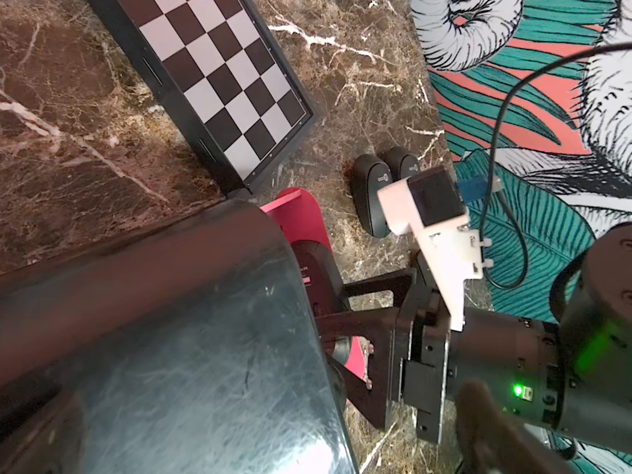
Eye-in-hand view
State the lateral offset of the black mouse at 367,179 with respect to the gripper tips. (Unit: inches)
Right: 4.6 inches
Tool tip moves 10 inches along its heading. Still short of the black mouse at 367,179 afterwards? Answer yes or no.
Yes
How far sideways must you move the gripper to be aligned with the chessboard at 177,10 in inches?
Left: 2.9 inches
how far is the chessboard in front of gripper along the direction its pointing
(Unit: inches)
Approx. 11.1 inches
